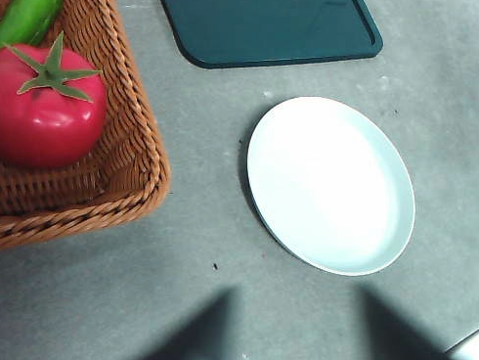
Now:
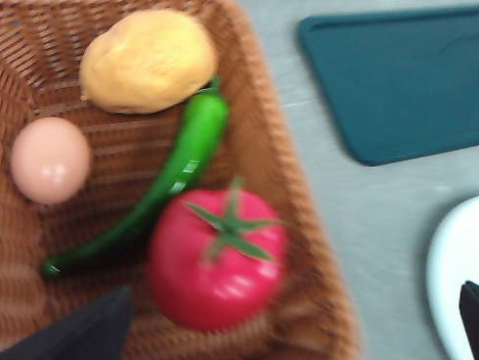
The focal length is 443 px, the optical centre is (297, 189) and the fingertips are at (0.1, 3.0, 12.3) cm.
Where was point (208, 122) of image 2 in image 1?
out of view
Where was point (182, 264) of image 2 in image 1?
[1, 96]
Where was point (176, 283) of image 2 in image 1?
out of view
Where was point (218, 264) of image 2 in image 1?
[37, 99]
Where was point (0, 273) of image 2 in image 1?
out of view
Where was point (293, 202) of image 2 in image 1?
[121, 69]
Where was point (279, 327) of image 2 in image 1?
[106, 180]
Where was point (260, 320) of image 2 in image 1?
[90, 177]
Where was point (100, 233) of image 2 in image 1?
out of view
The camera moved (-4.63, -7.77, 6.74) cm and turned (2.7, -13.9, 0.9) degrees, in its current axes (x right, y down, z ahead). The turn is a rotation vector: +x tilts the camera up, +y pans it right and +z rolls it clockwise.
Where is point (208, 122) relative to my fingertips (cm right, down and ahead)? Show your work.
Same point in image 1: out of view, so can't triangulate
Depth by eye ≈ 31.0 cm
Right of the camera = (x - centre x) × depth / focal length = (208 - 297) × 31.0 / 443 = -6.2 cm
Down from the camera = (y - centre y) × depth / focal length = (122 - 189) × 31.0 / 443 = -4.7 cm
Offset = (right, down, depth) - fingertips = (-6.2, -4.7, 31.0) - (0.1, 3.0, 12.3) = (-6.3, -7.7, 18.7) cm
Between the fingers? no
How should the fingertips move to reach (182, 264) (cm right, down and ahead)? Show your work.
Same point in image 1: (1, 96)
Lens distortion: small
With the camera's turn undone = (1, 96) rotated by (-2.7, 13.9, -0.9) degrees = (138, 130)
Parallax in y = 130 - 264 = -134 px
Pixels from centre = 130 - 189 = -59 px
Depth = (focal length × move down - pixels from centre × move ahead) / parallax = (443 × (-7.77) - (-59) × 6.74) / (-134) = (-3442.11 - (-397.66)) / (-134) = -3044.45 / (-134) = 22.7 cm
Right of the camera = (x - centre x) × depth / focal length = (182 - 297) × 22.7 / 443 = -5.9 cm
Down from the camera = (y - centre y) × depth / focal length = (264 - 189) × 22.7 / 443 = 3.8 cm
Offset = (right, down, depth) - fingertips = (-5.9, 3.8, 22.7) - (0.1, 3.0, 12.3) = (-6.0, 0.8, 10.4) cm
Between the fingers? no
